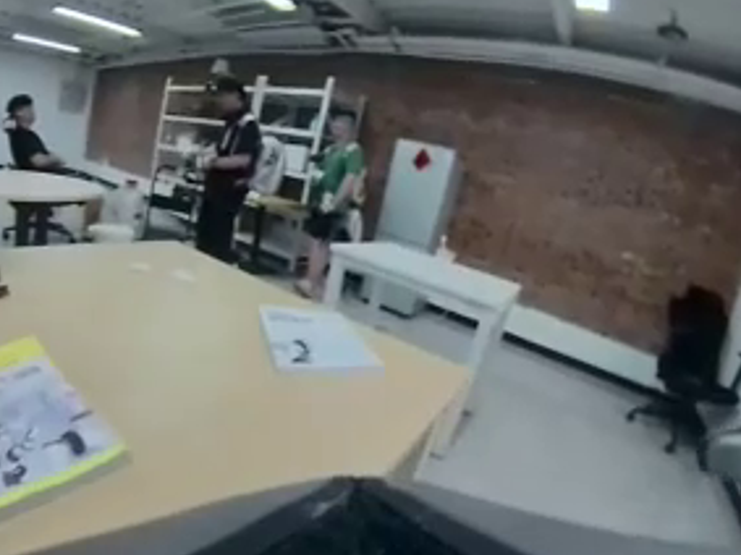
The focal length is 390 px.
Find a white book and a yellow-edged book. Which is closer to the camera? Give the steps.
White book: at (318, 339), depth ≈ 72.8 cm
Yellow-edged book: at (11, 430), depth ≈ 31.2 cm
Depths: 31.2 < 72.8
Closer to the camera: yellow-edged book
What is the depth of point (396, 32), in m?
3.354
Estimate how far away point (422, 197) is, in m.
3.158
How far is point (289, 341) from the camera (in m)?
0.690
